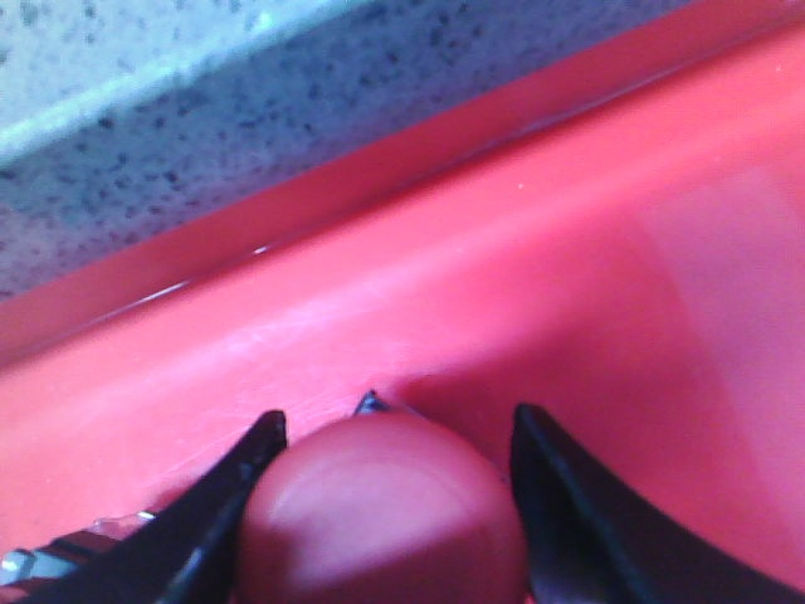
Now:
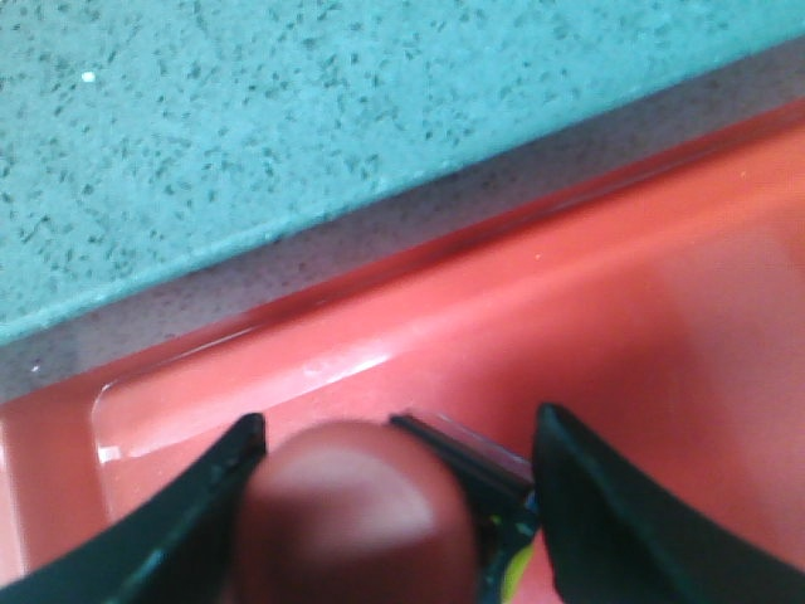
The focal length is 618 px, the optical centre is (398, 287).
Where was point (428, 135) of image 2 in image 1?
out of view
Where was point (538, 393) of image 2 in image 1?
[527, 360]
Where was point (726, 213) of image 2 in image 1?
[760, 121]
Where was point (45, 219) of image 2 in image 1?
out of view
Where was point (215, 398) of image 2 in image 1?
[117, 382]
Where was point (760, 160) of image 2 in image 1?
[800, 53]
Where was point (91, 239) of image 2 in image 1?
out of view
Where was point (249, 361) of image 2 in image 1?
[159, 335]
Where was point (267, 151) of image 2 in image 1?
out of view
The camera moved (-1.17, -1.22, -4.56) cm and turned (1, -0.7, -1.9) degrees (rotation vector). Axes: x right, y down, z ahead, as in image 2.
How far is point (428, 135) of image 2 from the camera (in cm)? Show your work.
In image 1: out of view, so can't triangulate
Depth ≈ 12.6 cm
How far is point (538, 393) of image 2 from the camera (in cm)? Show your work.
In image 1: (527, 360)
Lens distortion: small
Corrected for the turn = (527, 360) rotated by (-1, 0.7, 1.9) degrees = (533, 376)
Disparity in y = 376 - 393 = -17 px
Pixels from centre = 376 - 287 = 89 px
Depth = (focal length · move down - pixels from centre · move ahead) / disparity = (618 · (-1.22) - 89 · (-4.56)) / (-17) = (-753.96 - (-405.84)) / (-17) = -348.12 / (-17) = 20.5 cm
